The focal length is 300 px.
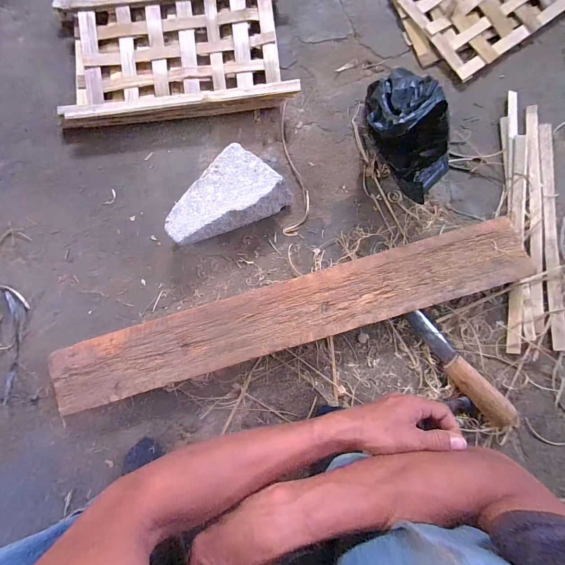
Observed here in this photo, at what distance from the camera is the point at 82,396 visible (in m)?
0.487

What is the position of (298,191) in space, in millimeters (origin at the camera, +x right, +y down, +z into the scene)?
(29, -171, 557)

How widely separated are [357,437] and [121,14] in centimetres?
78.9

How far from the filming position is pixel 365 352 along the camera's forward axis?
540 mm

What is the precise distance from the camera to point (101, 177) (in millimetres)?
561

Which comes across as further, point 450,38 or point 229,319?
point 450,38

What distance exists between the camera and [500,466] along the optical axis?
0.920 feet

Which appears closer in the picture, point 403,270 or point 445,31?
point 403,270

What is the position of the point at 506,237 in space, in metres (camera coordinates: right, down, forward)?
(0.378, -0.076, 0.500)

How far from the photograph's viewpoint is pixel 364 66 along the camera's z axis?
576mm

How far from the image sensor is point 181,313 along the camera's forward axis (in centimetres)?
49.8

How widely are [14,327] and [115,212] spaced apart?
0.273 m

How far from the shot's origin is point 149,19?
54.1 centimetres

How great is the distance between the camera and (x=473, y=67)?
0.554 m

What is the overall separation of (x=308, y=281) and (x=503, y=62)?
57.7 cm

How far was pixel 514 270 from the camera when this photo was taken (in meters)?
0.502

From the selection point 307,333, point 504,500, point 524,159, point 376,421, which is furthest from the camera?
point 524,159

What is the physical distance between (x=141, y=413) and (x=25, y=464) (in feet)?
0.764

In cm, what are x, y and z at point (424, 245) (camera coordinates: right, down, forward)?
(24.3, -6.3, 50.6)

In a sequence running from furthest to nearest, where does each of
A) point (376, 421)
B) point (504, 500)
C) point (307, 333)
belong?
point (307, 333) → point (376, 421) → point (504, 500)

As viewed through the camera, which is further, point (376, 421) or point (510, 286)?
point (510, 286)

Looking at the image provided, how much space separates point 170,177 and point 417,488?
59.6cm

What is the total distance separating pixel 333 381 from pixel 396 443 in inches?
8.81
